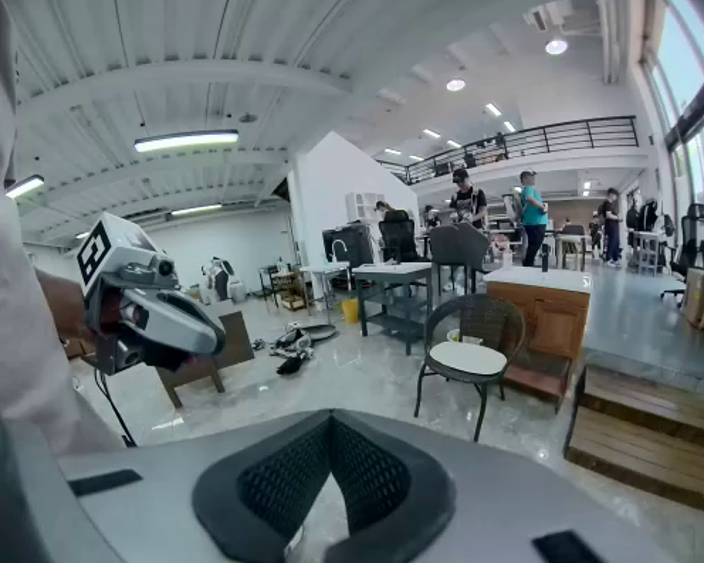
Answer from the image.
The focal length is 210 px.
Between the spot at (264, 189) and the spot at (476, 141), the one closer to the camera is the spot at (264, 189).
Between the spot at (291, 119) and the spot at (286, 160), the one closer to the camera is the spot at (291, 119).
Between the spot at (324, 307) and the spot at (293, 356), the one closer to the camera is the spot at (293, 356).
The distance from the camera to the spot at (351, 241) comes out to 11.2 feet.
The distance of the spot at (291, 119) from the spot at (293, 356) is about 10.1 feet.
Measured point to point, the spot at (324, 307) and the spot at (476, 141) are 23.6 feet apart.
